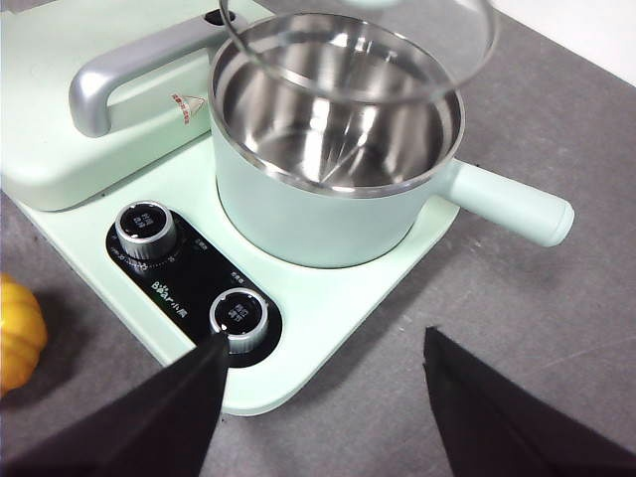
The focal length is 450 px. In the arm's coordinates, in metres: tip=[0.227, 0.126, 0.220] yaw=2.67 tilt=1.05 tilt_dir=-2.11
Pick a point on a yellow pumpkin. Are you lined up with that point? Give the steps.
Yellow pumpkin: at (23, 330)
Where the gripper would land if it went straight down: below the image
Error right in the image: about -0.163 m
Error up in the image: about 0.067 m
Image right, in the arm's axes = (cos(yaw), sin(yaw)) = (cos(2.67), sin(2.67)) = (-0.891, 0.454)
Image up, in the arm's axes = (-sin(yaw), cos(yaw)) = (-0.454, -0.891)
Move = error right * image right + error up * image up = -0.163 * (-0.891, 0.454) + 0.067 * (-0.454, -0.891) = (0.115, -0.134) m
Target = tip + move = (0.227, 0.126) + (0.115, -0.134) = (0.342, -0.008) m
Distance to move = sqrt(0.115^2 + (-0.134)^2) = 0.177 m
Lined up (within 0.02 m)? 0.177 >= 0.02, so no
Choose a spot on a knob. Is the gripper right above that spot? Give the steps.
Knob: at (144, 224)
Where the gripper would land if it went straight down: below the image
Error right in the image: about -0.100 m
Error up in the image: about 0.124 m
Image right, in the arm's axes = (cos(yaw), sin(yaw)) = (cos(2.67), sin(2.67)) = (-0.891, 0.454)
Image up, in the arm's axes = (-sin(yaw), cos(yaw)) = (-0.454, -0.891)
Move = error right * image right + error up * image up = -0.100 * (-0.891, 0.454) + 0.124 * (-0.454, -0.891) = (0.033, -0.156) m
Target = tip + move = (0.227, 0.126) + (0.033, -0.156) = (0.260, -0.030) m
Distance to move = sqrt(0.033^2 + (-0.156)^2) = 0.159 m
Lined up (within 0.02 m)? 0.159 >= 0.02, so no
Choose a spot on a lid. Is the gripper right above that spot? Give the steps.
Lid: at (407, 50)
Where the gripper would land if it went straight down: below the image
Error right in the image: about 0.057 m
Error up in the image: about 0.230 m
Image right, in the arm's axes = (cos(yaw), sin(yaw)) = (cos(2.67), sin(2.67)) = (-0.891, 0.454)
Image up, in the arm's axes = (-sin(yaw), cos(yaw)) = (-0.454, -0.891)
Move = error right * image right + error up * image up = 0.057 * (-0.891, 0.454) + 0.230 * (-0.454, -0.891) = (-0.155, -0.179) m
Target = tip + move = (0.227, 0.126) + (-0.155, -0.179) = (0.072, -0.053) m
Distance to move = sqrt((-0.155)^2 + (-0.179)^2) = 0.237 m
Lined up (within 0.02 m)? 0.237 >= 0.02, so no
